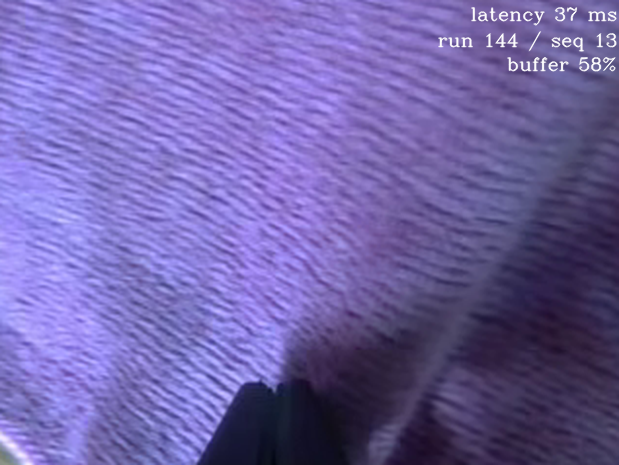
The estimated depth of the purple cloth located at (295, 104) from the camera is 0.094 m.
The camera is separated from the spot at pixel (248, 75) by 0.097 m.
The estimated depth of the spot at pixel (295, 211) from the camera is 0.097 m.
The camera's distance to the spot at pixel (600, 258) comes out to 0.088 m.
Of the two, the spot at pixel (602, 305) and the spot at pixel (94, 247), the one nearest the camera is the spot at pixel (602, 305).
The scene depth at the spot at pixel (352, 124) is 0.092 m.
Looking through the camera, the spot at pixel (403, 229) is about 0.092 m away.
